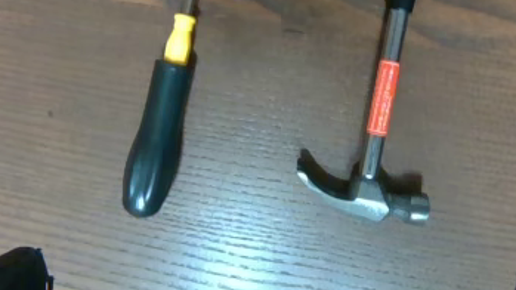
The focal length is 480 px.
If the screwdriver at pixel (154, 151) tows the hammer at pixel (361, 196) behind it, which way is the pair heading in the image, left or right?
Answer: left
Coming at the hammer at pixel (361, 196) from the same side as the screwdriver at pixel (154, 151): is that the left or right in the camera image?
Answer: left
If the robot collected items in top-down order as shown in the photo, which of the screwdriver at pixel (154, 151) or the hammer at pixel (361, 196) would be collected earlier?
Answer: the screwdriver
